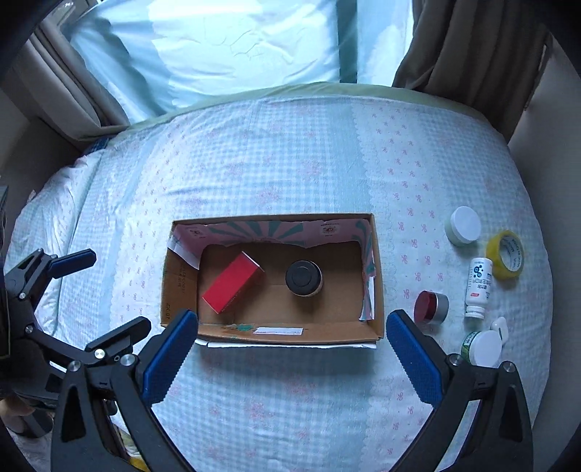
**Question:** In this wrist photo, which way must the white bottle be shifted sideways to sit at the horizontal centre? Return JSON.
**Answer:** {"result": "left"}

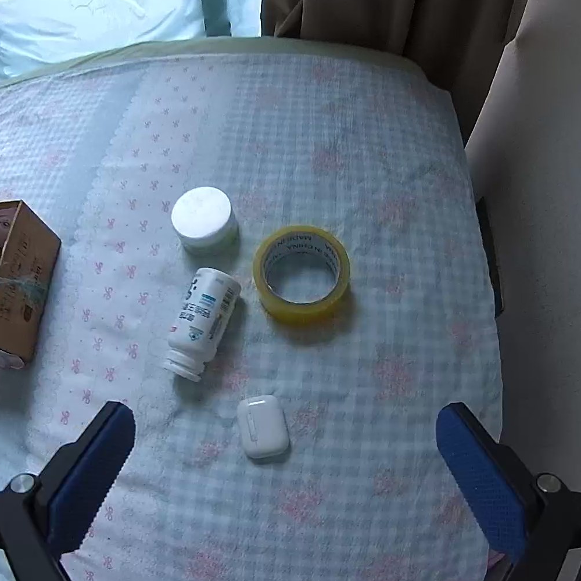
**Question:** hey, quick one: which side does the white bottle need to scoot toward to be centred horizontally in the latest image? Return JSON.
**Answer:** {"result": "right"}

